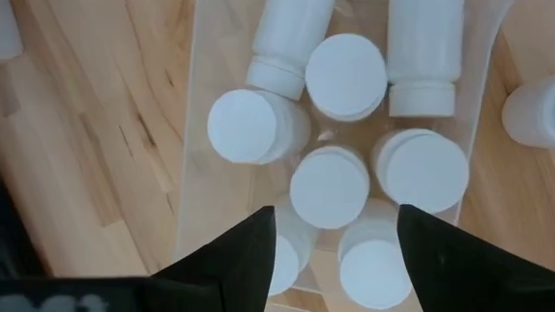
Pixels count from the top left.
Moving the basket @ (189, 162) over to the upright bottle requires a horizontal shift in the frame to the right.
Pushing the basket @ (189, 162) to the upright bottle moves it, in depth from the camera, closer
